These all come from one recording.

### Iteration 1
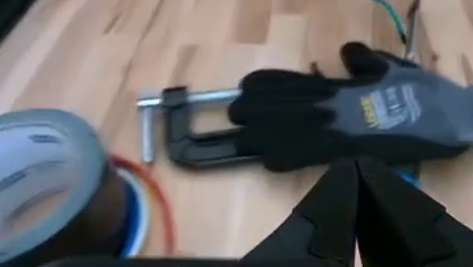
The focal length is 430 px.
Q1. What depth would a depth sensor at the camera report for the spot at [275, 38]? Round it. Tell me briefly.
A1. Somewhere near 44 cm.


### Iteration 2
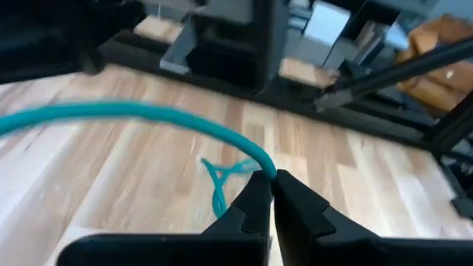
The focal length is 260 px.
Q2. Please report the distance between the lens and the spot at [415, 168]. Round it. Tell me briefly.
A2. Looks like 38 cm.


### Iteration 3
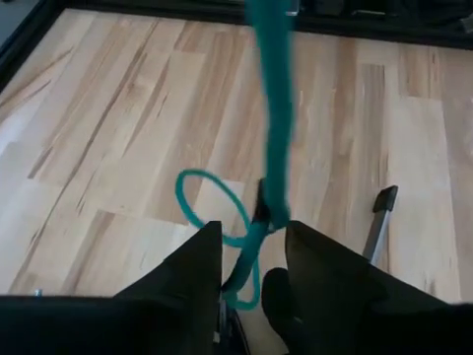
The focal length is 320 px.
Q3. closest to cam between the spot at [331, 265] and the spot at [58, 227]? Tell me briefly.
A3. Closer: the spot at [331, 265]

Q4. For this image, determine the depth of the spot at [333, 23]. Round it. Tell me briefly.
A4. It's about 38 cm away.

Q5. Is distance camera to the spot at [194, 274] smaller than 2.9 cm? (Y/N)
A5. N.

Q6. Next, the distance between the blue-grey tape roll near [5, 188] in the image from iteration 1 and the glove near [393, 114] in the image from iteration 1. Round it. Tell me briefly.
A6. Close to 27 cm.

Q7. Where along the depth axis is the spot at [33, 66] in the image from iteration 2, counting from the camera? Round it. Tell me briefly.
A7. Somewhere near 9 cm.


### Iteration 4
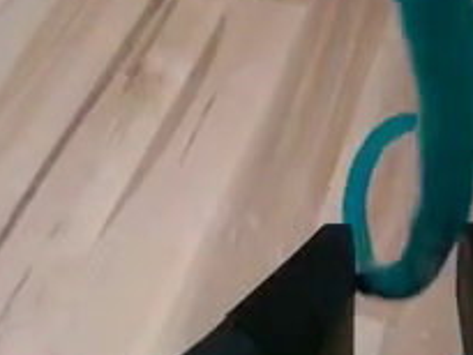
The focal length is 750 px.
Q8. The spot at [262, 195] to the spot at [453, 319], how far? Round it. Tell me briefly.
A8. Around 10 cm, point to point.

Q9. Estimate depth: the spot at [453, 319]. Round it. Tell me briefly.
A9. Depth: 29 cm.

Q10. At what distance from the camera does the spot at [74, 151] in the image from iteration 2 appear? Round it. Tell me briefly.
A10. I'd say 26 cm.


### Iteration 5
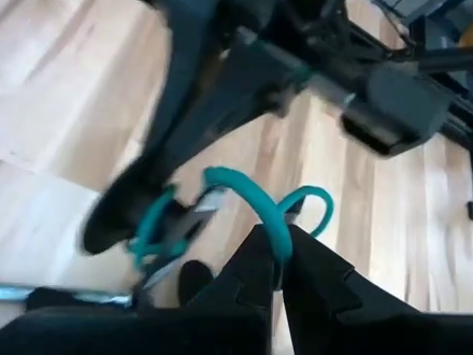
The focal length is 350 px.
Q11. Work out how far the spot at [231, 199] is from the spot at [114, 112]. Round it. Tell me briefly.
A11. Somewhere around 12 cm.

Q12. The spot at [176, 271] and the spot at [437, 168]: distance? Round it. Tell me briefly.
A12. Around 39 cm.


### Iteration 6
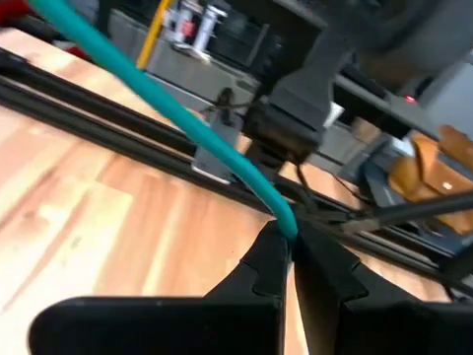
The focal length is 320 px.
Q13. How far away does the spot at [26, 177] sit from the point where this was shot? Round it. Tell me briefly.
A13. 32 cm.

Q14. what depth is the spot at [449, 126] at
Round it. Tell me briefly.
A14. 130 cm, roughly.

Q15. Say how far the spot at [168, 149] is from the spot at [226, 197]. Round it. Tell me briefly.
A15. approx 10 cm

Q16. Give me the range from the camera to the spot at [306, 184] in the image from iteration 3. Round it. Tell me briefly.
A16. About 30 cm from the camera.

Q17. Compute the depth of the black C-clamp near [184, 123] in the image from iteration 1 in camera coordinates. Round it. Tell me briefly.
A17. About 36 cm from the camera.

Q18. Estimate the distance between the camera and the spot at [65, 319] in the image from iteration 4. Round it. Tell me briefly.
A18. Roughly 31 cm.

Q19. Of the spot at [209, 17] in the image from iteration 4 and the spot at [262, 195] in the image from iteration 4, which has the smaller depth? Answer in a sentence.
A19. Pretty sure it's the spot at [262, 195] in the image from iteration 4.

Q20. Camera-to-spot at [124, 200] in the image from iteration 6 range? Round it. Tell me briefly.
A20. Depth: 35 cm.

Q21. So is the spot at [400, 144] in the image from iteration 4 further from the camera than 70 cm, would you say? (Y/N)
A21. N.

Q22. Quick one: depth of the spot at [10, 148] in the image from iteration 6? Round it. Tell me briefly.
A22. 34 cm.

